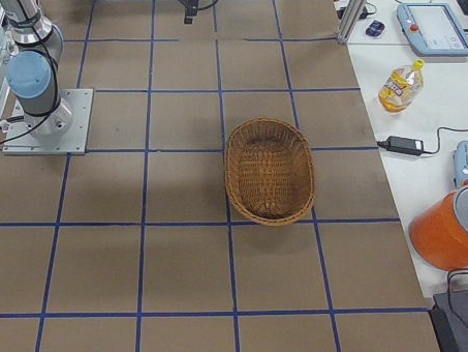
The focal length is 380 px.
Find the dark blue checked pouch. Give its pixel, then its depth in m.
(376, 27), 1.524 m
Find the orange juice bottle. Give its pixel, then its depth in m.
(403, 86), 1.261 m
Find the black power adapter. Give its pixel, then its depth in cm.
(404, 145), 125.4 cm
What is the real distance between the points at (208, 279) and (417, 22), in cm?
136.2
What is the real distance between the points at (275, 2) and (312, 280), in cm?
109.4
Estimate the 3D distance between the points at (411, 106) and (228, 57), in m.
0.673
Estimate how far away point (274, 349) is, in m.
0.905
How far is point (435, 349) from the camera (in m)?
0.899
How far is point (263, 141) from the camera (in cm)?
118.0
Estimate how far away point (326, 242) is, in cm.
103.1
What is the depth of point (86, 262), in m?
1.010
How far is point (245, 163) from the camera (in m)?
1.144
